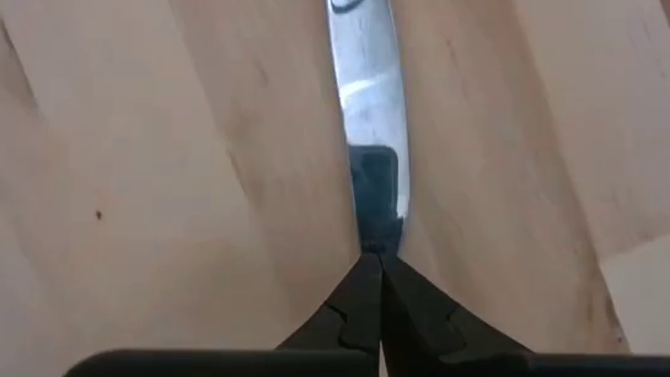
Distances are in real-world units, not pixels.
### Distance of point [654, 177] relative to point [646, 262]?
2.6cm

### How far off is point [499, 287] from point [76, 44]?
14.5cm

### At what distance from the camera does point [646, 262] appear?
11.7cm

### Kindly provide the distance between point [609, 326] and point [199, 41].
15.0cm

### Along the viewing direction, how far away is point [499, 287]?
11.7cm

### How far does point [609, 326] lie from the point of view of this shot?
11.6cm

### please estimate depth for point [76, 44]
11.9cm

